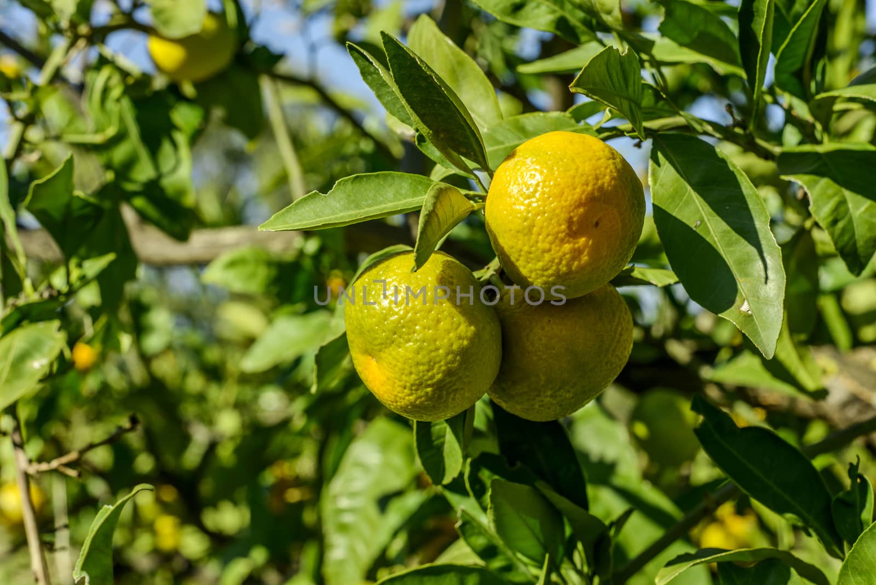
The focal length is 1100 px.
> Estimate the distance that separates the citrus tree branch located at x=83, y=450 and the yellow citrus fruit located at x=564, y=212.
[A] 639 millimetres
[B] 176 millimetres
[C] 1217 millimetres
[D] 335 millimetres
[D]
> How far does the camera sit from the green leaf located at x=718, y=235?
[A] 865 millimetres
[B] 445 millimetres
[B]
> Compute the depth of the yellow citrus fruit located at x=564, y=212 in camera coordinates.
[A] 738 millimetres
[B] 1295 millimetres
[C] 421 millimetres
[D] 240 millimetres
[C]
